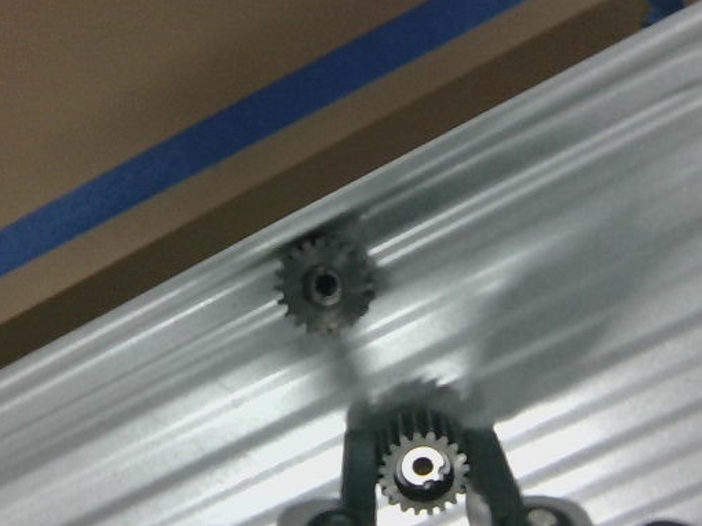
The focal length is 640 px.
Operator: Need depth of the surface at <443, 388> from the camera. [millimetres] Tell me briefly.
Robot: I'd say 159 millimeters.
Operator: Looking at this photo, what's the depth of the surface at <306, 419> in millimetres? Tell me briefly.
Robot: The camera is 163 millimeters from the surface at <306, 419>.
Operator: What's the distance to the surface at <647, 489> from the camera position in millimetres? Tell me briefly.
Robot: Depth: 160 millimeters.
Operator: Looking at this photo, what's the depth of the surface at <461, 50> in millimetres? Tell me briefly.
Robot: It's about 142 millimeters away.
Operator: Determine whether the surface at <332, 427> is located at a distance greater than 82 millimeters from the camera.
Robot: yes
